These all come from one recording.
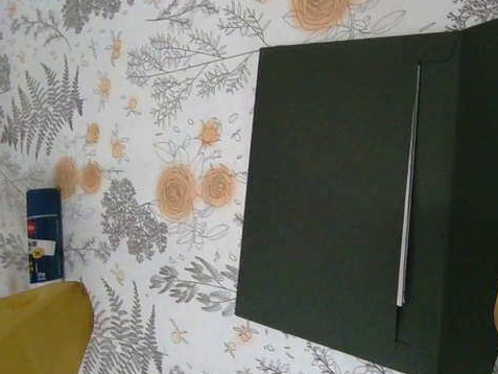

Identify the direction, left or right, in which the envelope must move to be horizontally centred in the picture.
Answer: left
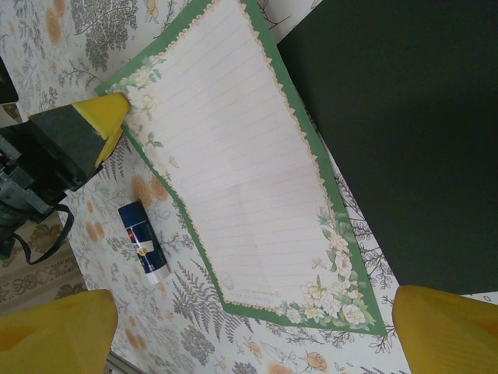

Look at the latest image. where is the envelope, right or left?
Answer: right
